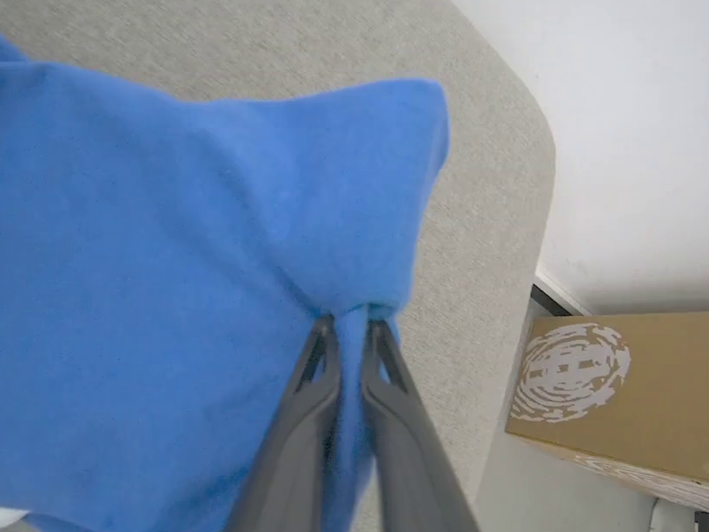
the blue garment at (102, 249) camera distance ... 14.8 cm.
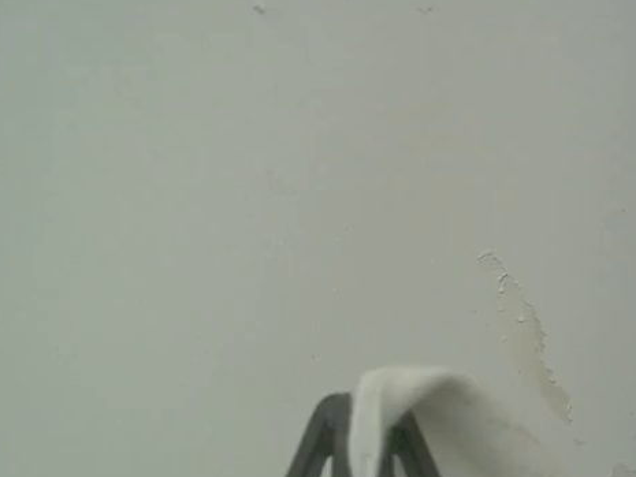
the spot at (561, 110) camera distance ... 36.8 cm.
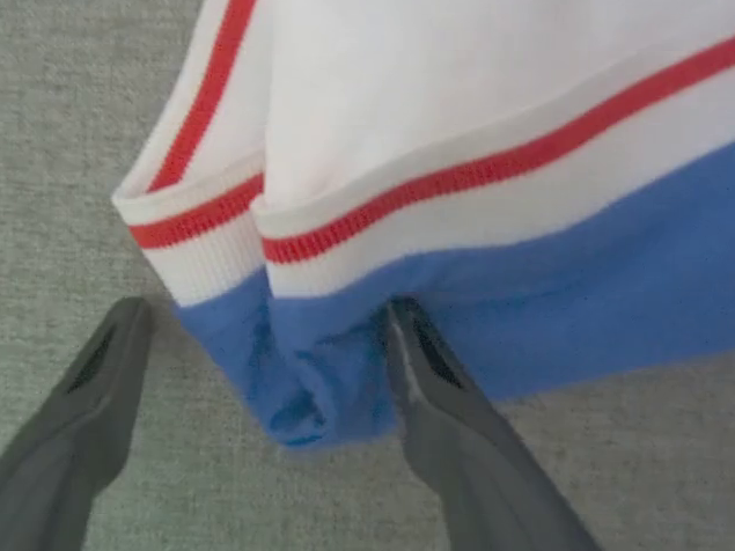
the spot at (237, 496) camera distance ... 10.5 cm.
